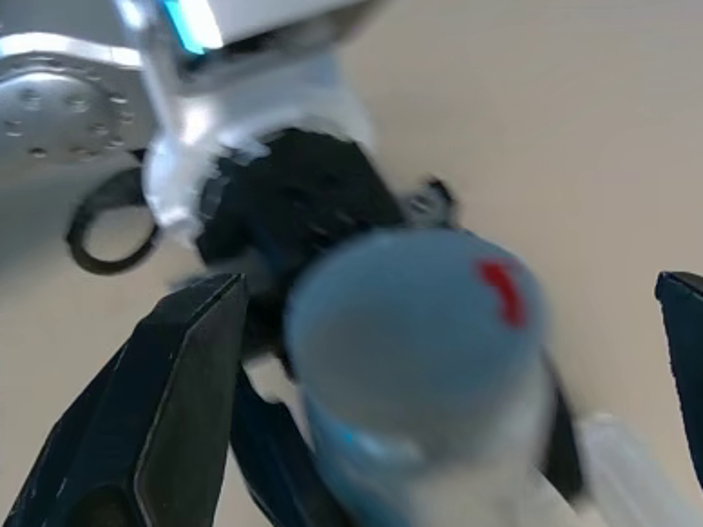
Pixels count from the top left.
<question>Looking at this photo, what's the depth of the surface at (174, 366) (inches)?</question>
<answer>3.6 inches.</answer>
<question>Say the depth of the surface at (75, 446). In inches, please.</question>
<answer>3.2 inches.</answer>
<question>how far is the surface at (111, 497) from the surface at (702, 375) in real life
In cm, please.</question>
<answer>8.2 centimeters.</answer>
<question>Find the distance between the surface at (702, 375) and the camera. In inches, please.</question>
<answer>4.1 inches.</answer>
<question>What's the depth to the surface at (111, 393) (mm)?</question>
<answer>88 millimeters.</answer>
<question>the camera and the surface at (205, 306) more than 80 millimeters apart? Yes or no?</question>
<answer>Yes.</answer>
